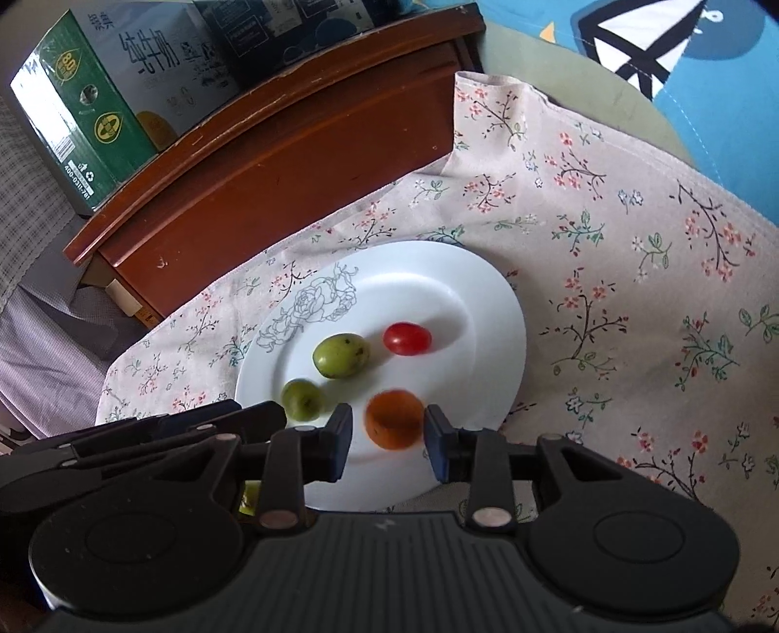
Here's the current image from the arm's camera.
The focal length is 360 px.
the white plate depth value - 248 mm
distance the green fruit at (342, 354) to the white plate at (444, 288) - 84 mm
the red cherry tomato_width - 20 mm
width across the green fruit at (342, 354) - 37 mm
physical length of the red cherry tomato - 30 mm
